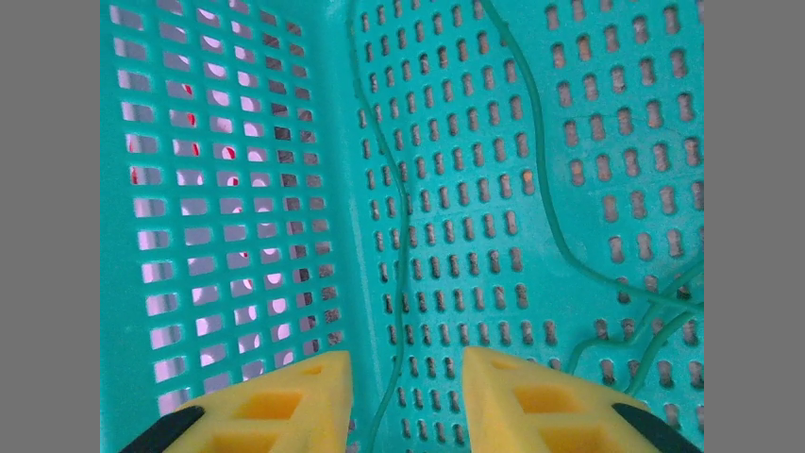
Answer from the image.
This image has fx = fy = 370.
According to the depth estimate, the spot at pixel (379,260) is 7.0 in from the camera.
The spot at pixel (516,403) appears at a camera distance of 2.6 in.
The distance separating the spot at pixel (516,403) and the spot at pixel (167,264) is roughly 4.6 in.
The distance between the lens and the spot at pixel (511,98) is 5.9 in.
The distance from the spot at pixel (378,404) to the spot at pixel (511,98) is 6.0 in.
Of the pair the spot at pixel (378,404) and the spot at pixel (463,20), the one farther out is the spot at pixel (378,404).
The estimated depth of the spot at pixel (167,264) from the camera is 4.9 in.
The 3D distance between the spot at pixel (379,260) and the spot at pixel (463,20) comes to 4.4 in.
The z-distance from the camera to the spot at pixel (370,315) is 7.1 in.
